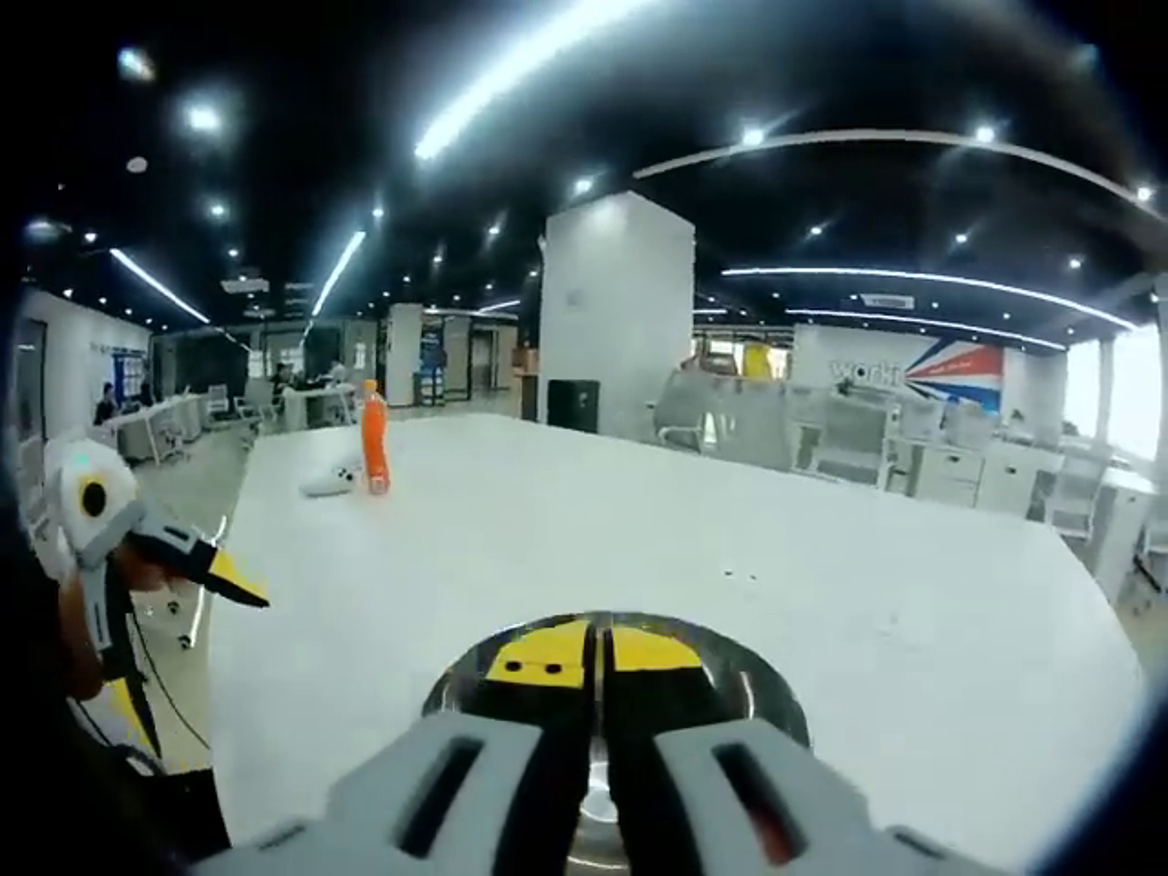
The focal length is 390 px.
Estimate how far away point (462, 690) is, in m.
0.18
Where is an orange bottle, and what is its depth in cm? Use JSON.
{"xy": [375, 415], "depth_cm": 65.6}
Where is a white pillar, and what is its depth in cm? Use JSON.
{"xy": [617, 254], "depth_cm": 286.0}
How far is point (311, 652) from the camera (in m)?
0.25
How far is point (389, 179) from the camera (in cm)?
246.8
